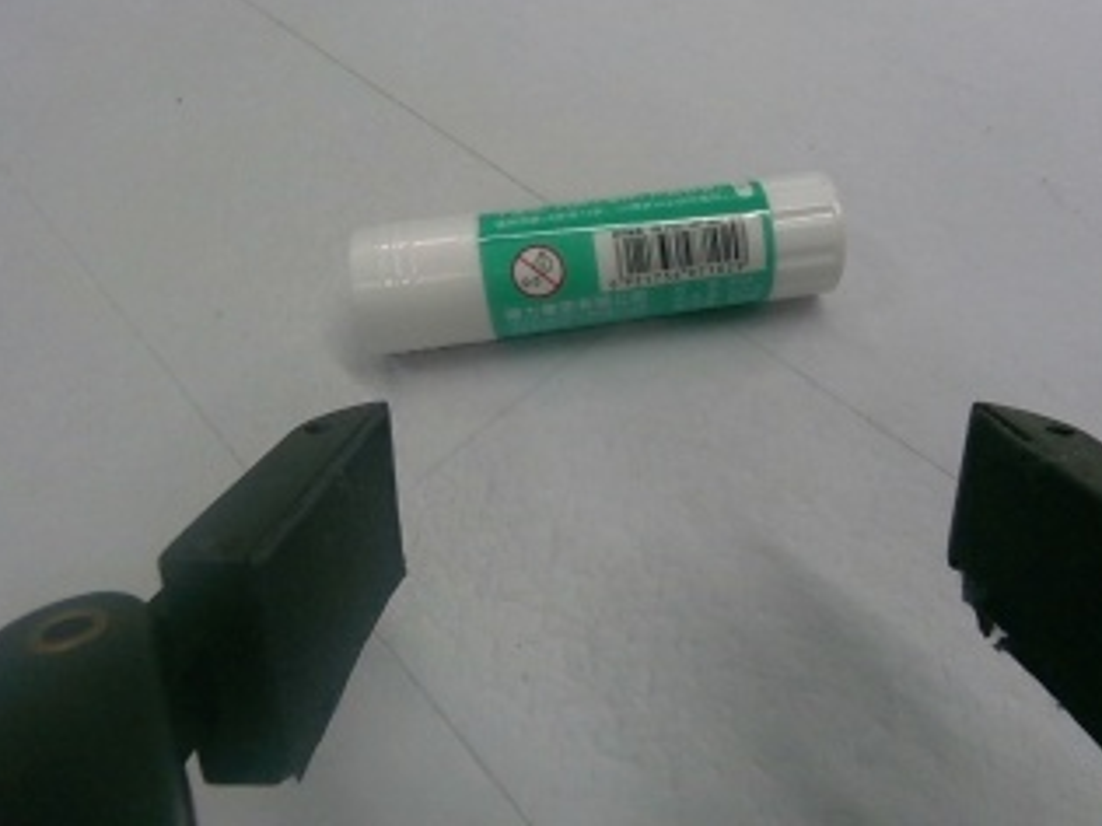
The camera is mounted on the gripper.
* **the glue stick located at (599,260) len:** 9.6 centimeters
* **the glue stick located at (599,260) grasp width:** 2.5 centimeters
